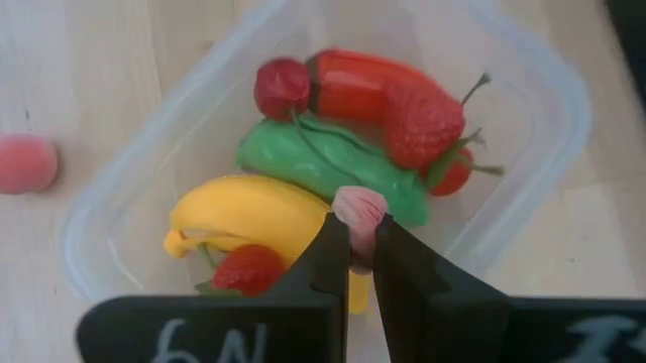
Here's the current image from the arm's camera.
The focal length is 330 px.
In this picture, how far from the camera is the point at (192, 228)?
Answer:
Estimated at 0.127 m.
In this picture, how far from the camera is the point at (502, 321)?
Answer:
Estimated at 0.038 m.
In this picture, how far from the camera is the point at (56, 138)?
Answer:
Estimated at 0.170 m.
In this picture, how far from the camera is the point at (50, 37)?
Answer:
Estimated at 0.177 m.
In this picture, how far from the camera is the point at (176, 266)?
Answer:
Estimated at 0.161 m.
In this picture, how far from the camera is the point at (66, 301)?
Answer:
Estimated at 0.160 m.
